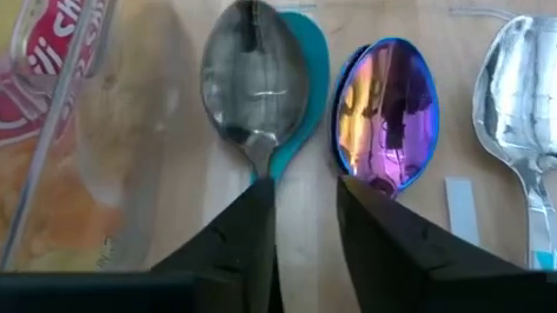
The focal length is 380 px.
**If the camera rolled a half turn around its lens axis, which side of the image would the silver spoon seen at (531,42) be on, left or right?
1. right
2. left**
2

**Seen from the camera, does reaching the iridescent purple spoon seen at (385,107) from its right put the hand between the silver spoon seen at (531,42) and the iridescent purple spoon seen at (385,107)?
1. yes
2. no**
1

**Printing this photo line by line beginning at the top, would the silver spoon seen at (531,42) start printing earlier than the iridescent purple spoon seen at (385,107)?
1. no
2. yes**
2

